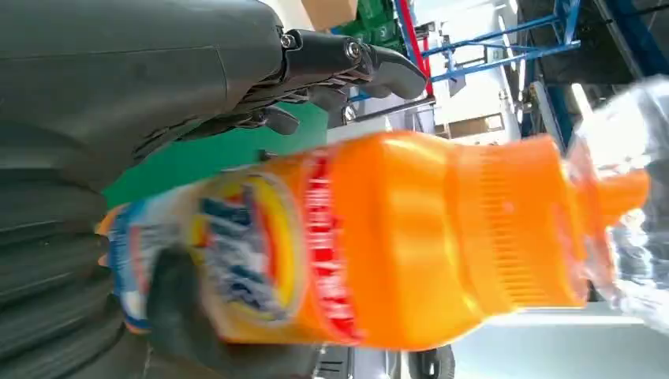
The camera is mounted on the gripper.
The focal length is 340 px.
How far from the camera would you say the surface at [142, 174] is?
=> About 36.4 cm
